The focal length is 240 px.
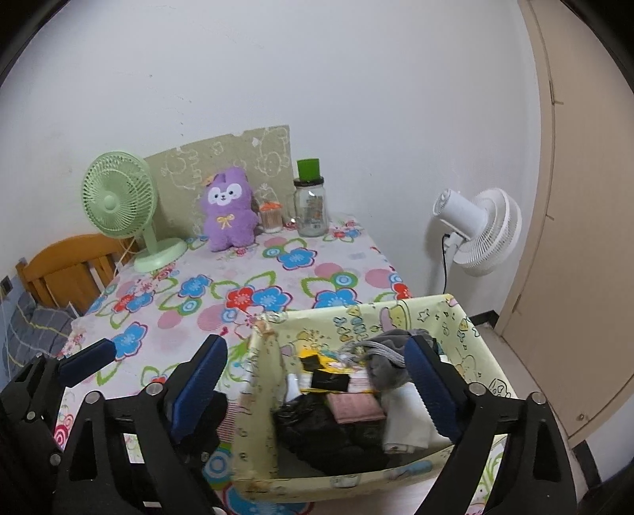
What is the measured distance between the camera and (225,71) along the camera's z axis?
0.455m

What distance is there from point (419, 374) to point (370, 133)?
0.684 m

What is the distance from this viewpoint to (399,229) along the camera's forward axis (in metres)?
0.770

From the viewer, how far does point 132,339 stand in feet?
1.063

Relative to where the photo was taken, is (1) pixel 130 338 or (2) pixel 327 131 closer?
(1) pixel 130 338

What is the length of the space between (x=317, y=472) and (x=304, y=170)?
1.770ft

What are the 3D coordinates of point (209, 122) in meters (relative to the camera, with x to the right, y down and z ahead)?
(-0.287, -0.405, 0.529)

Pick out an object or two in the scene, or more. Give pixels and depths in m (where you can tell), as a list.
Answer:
- green cap (308,170): 0.516 m
- white cloth (404,426): 0.144 m
- pale green desk fan (123,206): 0.399 m
- purple plush animal toy (229,210): 0.552 m
- crumpled black fabric (317,432): 0.159 m
- braided grey cord (378,348)

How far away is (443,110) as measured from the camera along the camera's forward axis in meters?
0.567

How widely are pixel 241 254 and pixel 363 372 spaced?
0.436 m

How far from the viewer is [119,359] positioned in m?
0.283

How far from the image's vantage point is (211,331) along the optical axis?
0.341 m

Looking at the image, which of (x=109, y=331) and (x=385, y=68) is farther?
(x=385, y=68)

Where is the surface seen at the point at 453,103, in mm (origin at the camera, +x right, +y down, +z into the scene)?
(449, -542, 554)

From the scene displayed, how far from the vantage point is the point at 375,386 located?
0.576 ft

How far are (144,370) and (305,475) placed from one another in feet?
0.885

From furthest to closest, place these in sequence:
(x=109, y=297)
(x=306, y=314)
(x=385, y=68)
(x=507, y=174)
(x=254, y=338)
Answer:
(x=507, y=174), (x=385, y=68), (x=109, y=297), (x=306, y=314), (x=254, y=338)

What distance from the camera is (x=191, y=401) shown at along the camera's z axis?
68mm
